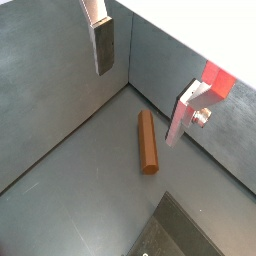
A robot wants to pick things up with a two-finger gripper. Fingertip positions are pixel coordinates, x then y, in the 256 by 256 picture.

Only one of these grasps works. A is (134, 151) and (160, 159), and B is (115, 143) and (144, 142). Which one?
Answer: A

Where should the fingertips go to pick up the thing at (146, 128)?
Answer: [[134, 143], [159, 143]]

